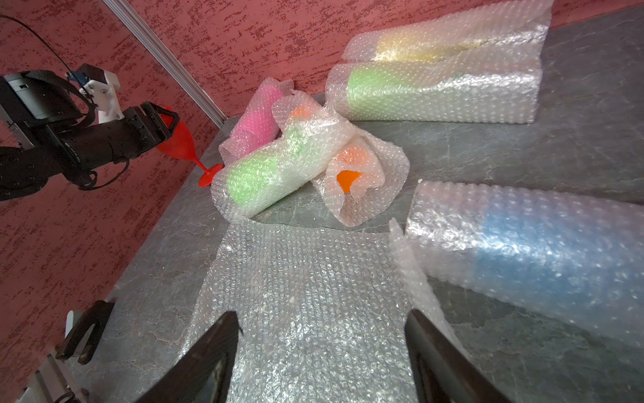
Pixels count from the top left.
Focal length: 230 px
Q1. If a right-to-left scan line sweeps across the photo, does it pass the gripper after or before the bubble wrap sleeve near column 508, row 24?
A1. After.

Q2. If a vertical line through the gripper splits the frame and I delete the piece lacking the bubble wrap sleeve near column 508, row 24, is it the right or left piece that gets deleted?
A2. Left.

